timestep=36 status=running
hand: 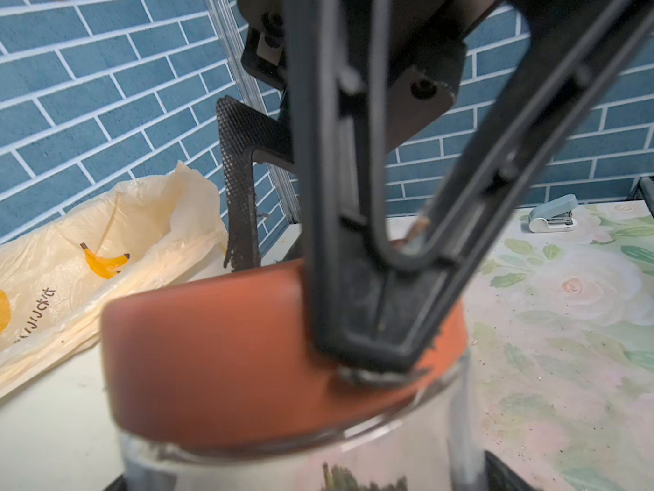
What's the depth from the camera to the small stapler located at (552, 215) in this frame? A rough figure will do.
54 cm
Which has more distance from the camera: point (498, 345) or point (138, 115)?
Point (138, 115)
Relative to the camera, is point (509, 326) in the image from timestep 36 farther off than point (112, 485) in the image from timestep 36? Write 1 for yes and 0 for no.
1
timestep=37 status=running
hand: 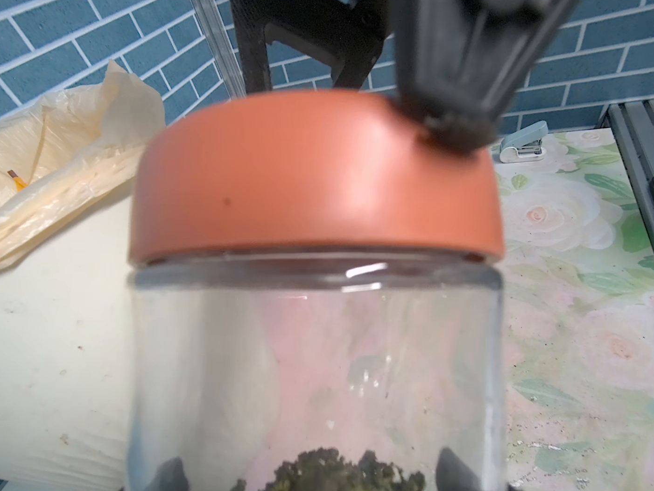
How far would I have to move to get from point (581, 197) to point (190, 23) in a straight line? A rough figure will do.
76 cm
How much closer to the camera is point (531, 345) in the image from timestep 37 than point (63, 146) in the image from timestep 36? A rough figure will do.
12 cm
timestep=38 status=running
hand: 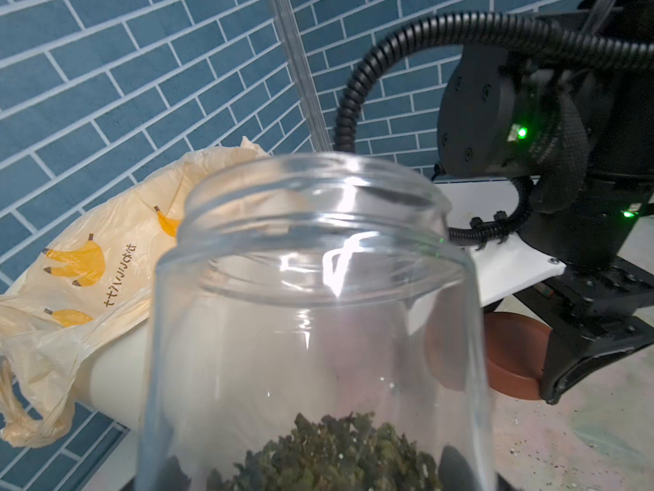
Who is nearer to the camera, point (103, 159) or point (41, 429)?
Point (41, 429)
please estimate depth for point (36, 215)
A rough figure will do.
42 cm
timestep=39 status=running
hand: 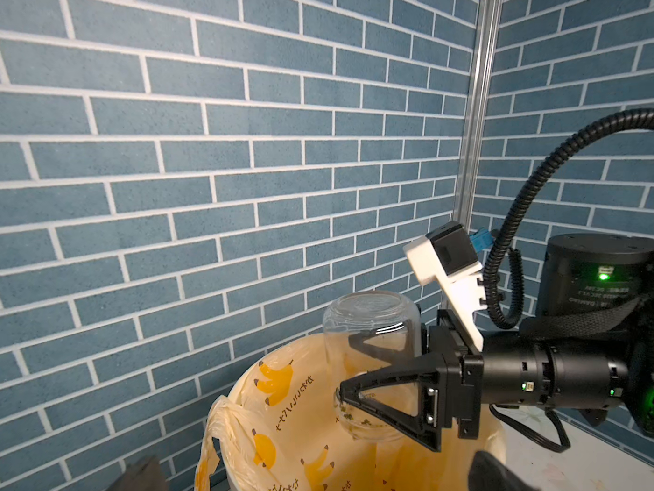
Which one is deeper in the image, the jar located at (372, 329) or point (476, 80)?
Point (476, 80)
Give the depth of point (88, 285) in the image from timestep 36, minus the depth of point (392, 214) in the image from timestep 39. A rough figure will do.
-40 cm
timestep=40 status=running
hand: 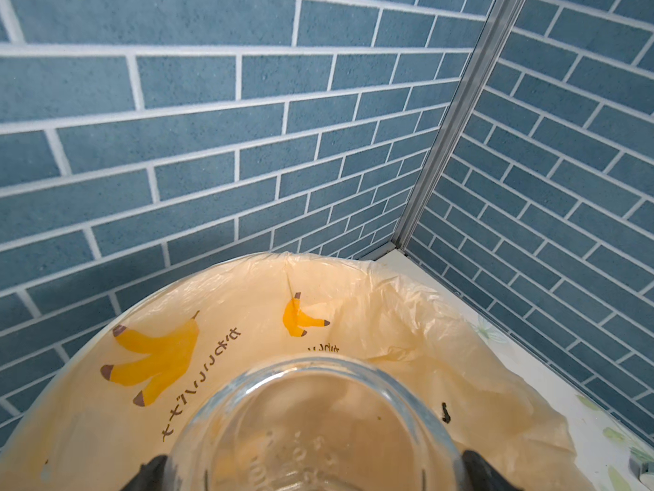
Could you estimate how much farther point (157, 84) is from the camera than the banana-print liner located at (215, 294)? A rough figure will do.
5 cm
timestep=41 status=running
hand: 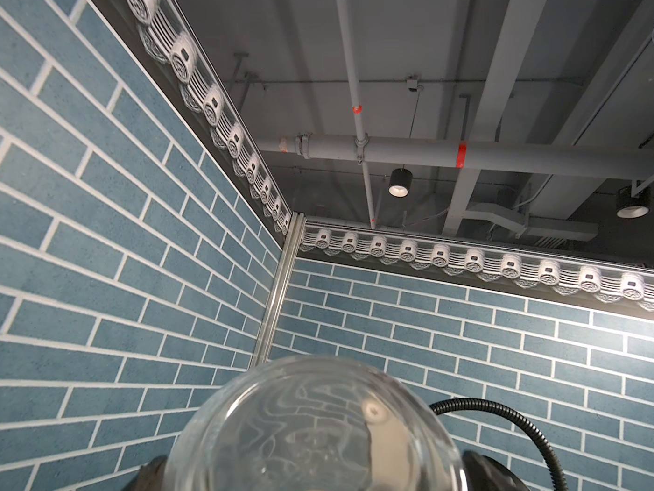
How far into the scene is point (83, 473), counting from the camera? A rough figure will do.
39 cm
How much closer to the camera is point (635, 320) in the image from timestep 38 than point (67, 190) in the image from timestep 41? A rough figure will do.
15 cm
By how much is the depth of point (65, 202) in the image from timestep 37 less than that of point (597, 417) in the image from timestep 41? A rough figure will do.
53 cm
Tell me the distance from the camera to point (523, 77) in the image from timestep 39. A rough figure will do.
74 cm
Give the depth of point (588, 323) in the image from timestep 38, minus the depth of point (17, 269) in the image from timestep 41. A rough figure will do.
-11 cm
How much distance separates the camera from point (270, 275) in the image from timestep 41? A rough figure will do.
87 cm
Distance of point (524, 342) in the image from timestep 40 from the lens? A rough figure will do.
71 cm
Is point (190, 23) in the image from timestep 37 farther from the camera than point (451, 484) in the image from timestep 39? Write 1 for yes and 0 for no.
1
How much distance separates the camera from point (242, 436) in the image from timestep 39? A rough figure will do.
28 cm
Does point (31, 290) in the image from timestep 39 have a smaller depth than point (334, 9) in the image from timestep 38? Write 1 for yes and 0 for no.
1
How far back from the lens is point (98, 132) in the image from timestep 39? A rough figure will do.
36 cm
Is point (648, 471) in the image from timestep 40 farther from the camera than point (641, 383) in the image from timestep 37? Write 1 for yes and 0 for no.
1
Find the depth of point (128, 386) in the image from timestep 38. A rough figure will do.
19 cm
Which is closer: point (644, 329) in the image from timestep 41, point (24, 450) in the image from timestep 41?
Point (24, 450) in the image from timestep 41
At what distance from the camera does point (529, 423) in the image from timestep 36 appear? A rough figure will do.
32 cm
